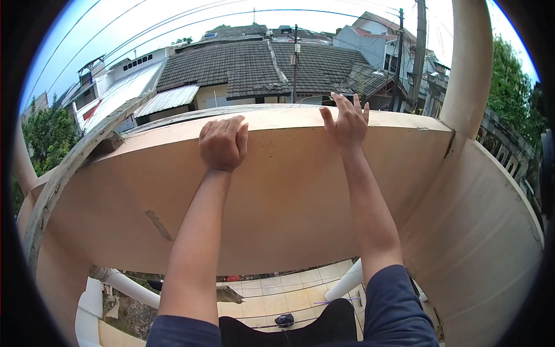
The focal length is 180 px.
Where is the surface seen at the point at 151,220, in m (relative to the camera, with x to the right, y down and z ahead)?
(-0.475, 0.167, 0.493)

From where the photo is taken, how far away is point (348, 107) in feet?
1.273

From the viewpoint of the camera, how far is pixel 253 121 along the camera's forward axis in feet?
1.340

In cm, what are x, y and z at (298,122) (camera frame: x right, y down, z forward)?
(3.5, -12.2, 40.7)

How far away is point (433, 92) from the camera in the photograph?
75.06 inches

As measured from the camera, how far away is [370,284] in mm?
257

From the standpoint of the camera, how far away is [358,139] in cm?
38.2

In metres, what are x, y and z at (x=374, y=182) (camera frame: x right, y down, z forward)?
(0.202, 0.019, 0.356)

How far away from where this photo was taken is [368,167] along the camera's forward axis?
0.368 metres

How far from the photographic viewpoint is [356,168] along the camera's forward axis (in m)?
0.366

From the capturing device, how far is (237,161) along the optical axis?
365 mm

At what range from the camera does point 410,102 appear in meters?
2.948
